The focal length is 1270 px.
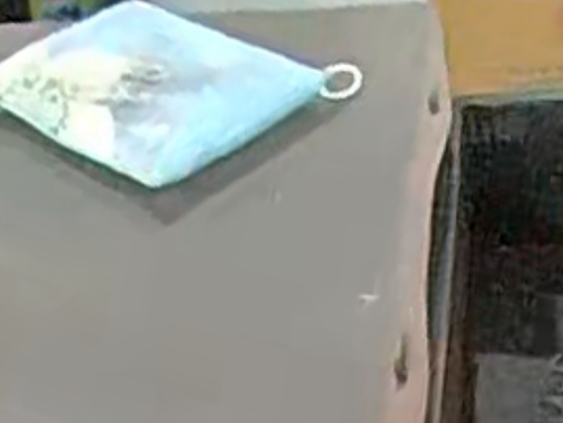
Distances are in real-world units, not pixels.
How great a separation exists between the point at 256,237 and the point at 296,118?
0.068 m

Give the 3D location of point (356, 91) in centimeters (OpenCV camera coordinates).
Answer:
(4.2, -6.7, 70.7)

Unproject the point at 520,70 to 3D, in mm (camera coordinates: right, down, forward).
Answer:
(372, -220, 1982)

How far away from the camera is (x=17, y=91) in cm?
70.7

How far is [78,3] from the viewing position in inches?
77.72

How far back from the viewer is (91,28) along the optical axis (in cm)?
75.9

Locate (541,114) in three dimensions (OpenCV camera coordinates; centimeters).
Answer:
(16.0, -6.0, 78.1)

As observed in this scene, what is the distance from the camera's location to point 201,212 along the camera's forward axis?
0.678m

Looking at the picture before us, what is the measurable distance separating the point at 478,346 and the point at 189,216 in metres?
0.206

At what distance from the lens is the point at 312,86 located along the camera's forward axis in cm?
69.9

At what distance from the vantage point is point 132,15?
0.764 meters

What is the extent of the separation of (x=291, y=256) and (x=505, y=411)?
0.509ft

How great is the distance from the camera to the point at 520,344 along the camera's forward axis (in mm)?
773

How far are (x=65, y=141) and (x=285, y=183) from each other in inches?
4.69

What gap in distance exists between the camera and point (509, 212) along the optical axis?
31.04 inches

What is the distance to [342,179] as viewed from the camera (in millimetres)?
687
